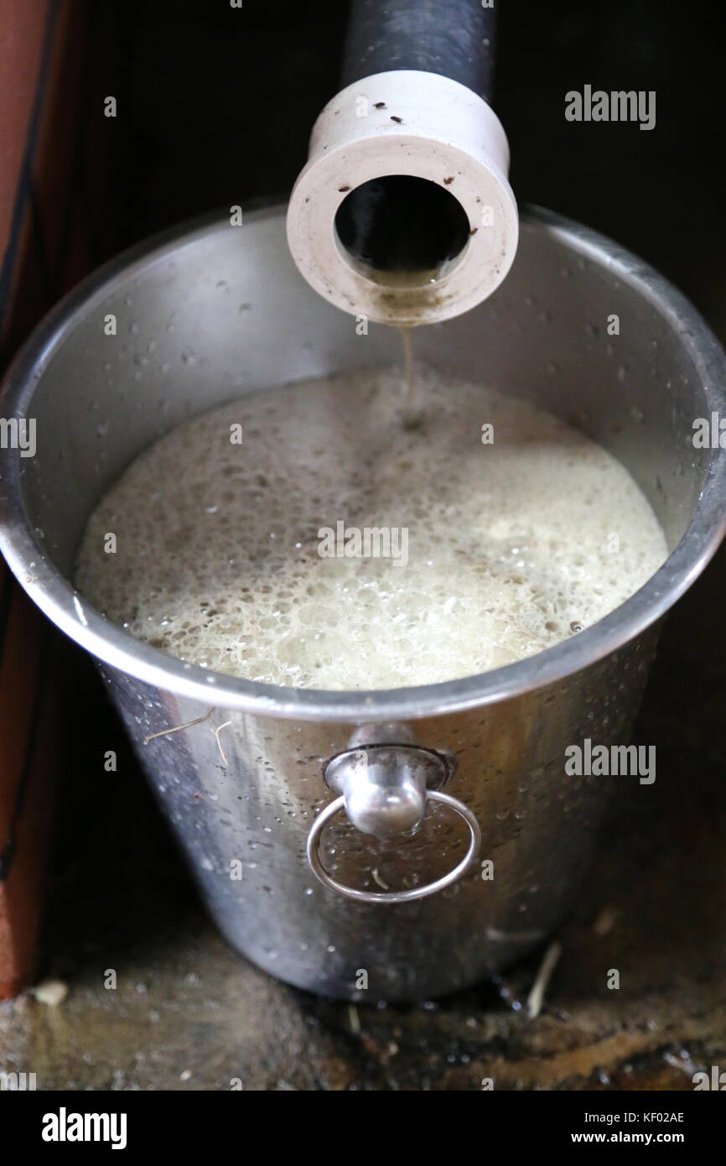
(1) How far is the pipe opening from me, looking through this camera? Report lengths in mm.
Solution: 541mm.
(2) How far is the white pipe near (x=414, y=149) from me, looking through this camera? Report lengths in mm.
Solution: 477mm.
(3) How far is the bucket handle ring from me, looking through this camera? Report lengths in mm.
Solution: 509mm.
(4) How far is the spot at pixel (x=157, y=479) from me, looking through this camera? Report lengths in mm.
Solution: 584mm.
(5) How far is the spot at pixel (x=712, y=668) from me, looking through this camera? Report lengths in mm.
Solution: 673mm.
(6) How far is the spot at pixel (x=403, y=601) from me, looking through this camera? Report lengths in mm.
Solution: 535mm.
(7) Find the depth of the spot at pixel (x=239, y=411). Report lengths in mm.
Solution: 605mm.
